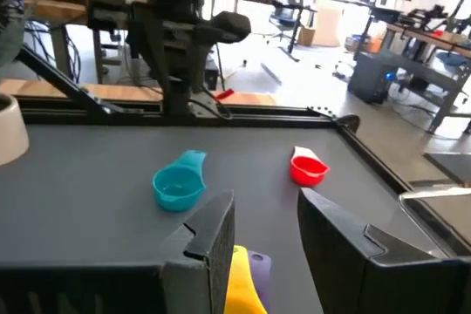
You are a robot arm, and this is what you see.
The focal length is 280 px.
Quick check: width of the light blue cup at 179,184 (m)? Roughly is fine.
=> 0.07 meters
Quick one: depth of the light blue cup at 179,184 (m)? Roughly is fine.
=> 0.40 meters
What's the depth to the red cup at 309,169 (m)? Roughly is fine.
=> 0.48 meters
